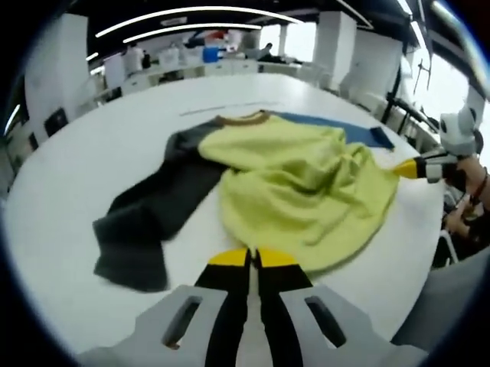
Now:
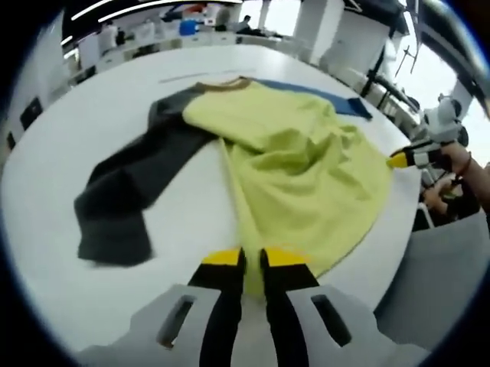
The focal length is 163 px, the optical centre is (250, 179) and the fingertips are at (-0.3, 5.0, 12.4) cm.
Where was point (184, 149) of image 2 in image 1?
[200, 185]
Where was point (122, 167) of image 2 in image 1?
[141, 199]
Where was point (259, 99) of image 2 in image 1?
[277, 133]
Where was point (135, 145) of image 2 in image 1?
[152, 178]
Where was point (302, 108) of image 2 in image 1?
[318, 139]
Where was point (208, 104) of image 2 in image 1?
[226, 138]
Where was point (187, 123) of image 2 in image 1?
[203, 157]
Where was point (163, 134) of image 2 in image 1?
[179, 168]
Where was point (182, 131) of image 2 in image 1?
[198, 164]
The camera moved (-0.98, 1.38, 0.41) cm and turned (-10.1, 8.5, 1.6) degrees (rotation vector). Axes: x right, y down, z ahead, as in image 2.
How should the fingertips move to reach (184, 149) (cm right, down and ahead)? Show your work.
In image 1: (200, 185)
Lens distortion: too large to triangulate
Estimated depth ≈ 18.4 cm
Right of the camera ≈ -8.1 cm
Down from the camera ≈ -3.7 cm
Offset = (right, down, depth) - fingertips = (-8.1, -3.7, 18.4) - (-0.3, 5.0, 12.4) = (-7.8, -8.7, 6.0) cm
Between the fingers? no
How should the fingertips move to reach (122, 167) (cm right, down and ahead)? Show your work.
In image 1: (141, 199)
Lens distortion: too large to triangulate
Estimated depth ≈ 14.7 cm
Right of the camera ≈ -15.0 cm
Down from the camera ≈ -1.5 cm
Offset = (right, down, depth) - fingertips = (-15.0, -1.5, 14.7) - (-0.3, 5.0, 12.4) = (-14.7, -6.5, 2.3) cm
Between the fingers? no
